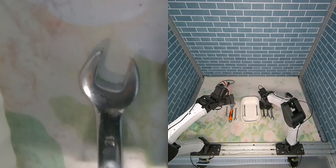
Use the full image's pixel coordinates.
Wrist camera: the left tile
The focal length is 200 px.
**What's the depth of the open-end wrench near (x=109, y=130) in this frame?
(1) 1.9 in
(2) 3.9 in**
(2)

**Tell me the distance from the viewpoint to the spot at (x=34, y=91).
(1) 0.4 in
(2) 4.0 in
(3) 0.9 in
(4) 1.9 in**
(2)

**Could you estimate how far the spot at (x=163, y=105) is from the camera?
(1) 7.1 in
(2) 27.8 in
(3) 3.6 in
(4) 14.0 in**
(3)

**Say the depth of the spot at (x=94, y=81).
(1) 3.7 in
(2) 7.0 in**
(1)

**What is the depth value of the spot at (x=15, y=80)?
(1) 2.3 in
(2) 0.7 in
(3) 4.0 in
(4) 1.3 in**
(3)

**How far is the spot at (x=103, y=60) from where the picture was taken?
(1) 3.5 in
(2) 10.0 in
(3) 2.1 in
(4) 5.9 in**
(1)

